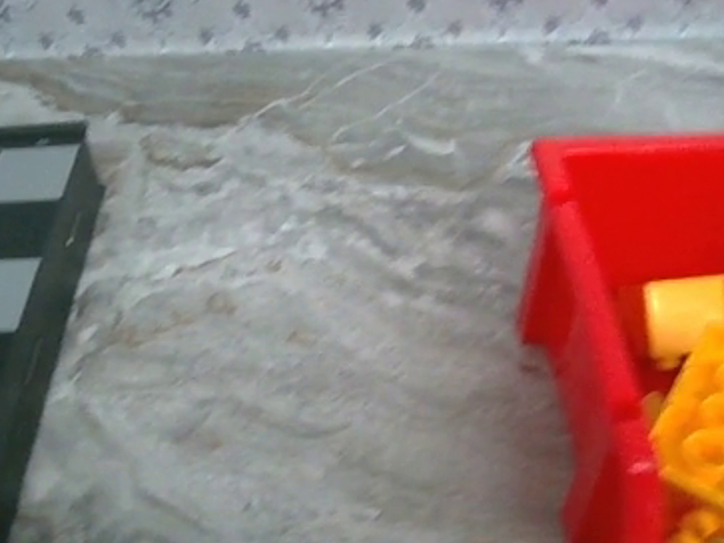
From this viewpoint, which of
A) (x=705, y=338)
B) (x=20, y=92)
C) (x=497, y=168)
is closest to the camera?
(x=705, y=338)

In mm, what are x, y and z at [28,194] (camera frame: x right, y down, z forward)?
(-153, -36, 348)

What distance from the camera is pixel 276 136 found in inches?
17.53

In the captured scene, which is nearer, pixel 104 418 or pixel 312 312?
pixel 104 418

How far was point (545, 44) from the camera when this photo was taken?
51.5 cm

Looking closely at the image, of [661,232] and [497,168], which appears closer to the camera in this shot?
[661,232]

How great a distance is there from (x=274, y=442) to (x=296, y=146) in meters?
0.193

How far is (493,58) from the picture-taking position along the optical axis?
49.8cm

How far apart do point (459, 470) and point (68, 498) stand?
0.484ft

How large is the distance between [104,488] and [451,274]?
0.585 feet

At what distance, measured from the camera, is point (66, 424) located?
30.7cm

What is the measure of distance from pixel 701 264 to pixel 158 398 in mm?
232

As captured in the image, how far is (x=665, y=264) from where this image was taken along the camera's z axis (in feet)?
1.107

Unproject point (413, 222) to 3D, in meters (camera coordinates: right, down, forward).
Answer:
(0.025, -0.024, 0.391)

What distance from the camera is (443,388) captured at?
32.0 cm

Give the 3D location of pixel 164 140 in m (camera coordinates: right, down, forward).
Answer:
(-0.114, -0.075, 0.444)

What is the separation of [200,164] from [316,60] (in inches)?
4.80

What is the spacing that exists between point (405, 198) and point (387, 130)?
60 mm

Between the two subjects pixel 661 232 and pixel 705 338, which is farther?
pixel 661 232

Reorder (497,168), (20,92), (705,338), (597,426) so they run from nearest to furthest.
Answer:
(597,426), (705,338), (497,168), (20,92)

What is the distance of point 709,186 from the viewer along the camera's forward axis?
0.312 metres

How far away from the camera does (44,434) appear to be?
0.304 metres

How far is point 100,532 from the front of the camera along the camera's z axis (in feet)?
0.900
